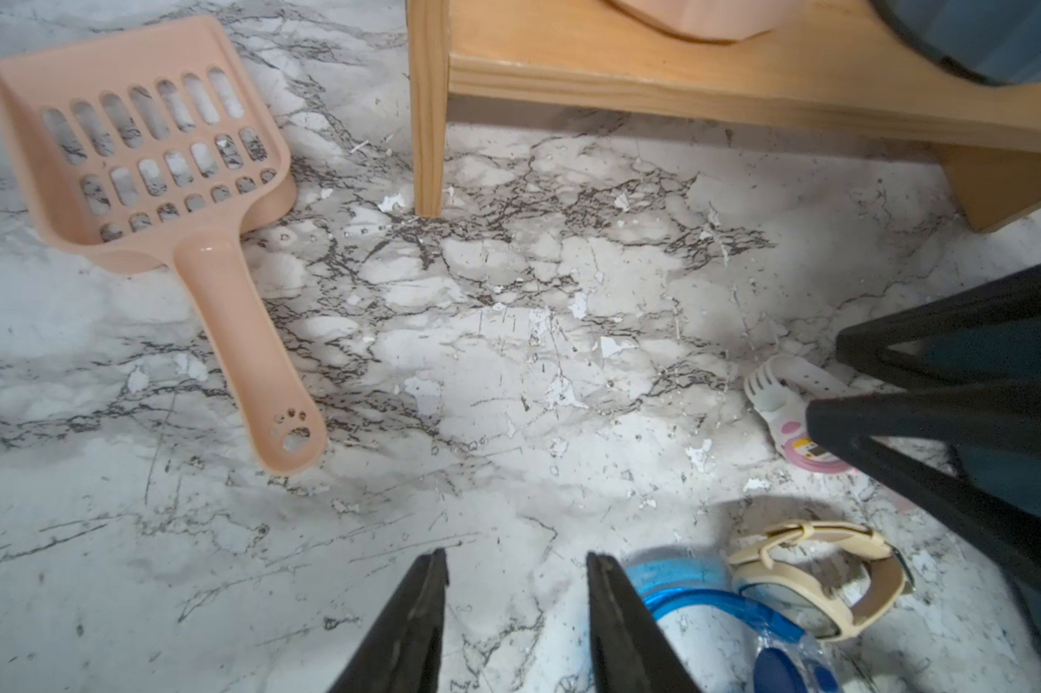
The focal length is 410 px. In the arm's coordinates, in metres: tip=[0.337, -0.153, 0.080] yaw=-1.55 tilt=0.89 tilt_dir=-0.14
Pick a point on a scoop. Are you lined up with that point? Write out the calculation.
Scoop: pixel (228, 298)
Where the gripper would land, going straight down: (478, 555)
Offset right in the picture: about -0.101 m
Offset up in the picture: about 0.085 m
Picture right, in the arm's axes = (cos(yaw), sin(yaw)) = (cos(-1.55), sin(-1.55)) = (0.021, -1.000)
Picture up, in the arm's axes = (-sin(yaw), cos(yaw)) = (1.000, 0.021)
Move = offset right * picture right + offset up * picture up = -0.101 * (0.021, -1.000) + 0.085 * (1.000, 0.021) = (0.083, 0.103) m
Target = tip + move = (0.337, -0.153) + (0.083, 0.103) = (0.420, -0.050) m
Distance to move = sqrt(0.083^2 + 0.103^2) = 0.132 m
Lined up (within 0.02 m)? 0.132 >= 0.02, so no
